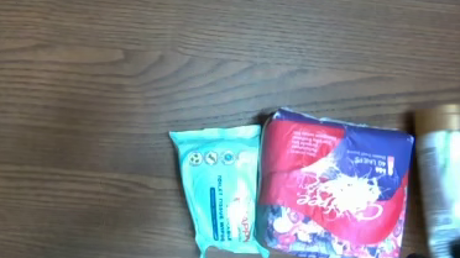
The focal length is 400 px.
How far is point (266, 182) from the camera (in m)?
0.358
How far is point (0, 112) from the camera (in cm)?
39.8
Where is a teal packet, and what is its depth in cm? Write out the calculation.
Pixel: (218, 151)
Endpoints: (215, 129), (222, 248)
Size in the image = sqrt((222 - 215)**2 + (248 - 129)**2) = 119 px
Actual size ~ 11.4 cm
Depth = focal length * actual size / size in the image = 400 * 11.4 / 119 = 38.3 cm
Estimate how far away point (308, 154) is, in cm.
34.8
